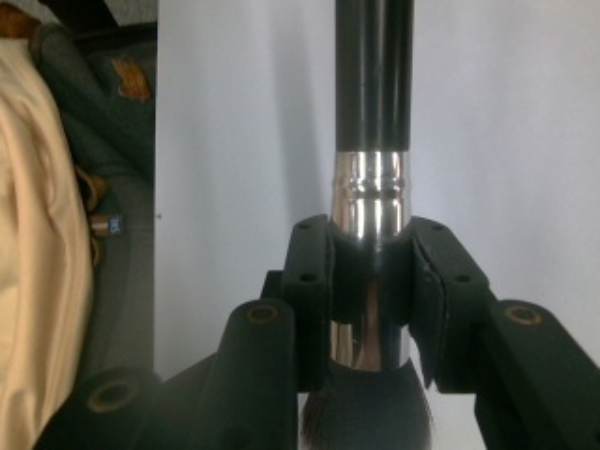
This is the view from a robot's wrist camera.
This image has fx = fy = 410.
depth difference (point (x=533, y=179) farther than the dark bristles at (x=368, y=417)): 9.9 centimetres
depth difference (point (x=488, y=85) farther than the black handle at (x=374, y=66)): 11.4 centimetres
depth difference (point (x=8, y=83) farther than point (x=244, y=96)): 7.9 centimetres
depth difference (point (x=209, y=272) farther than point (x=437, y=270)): 12.1 centimetres
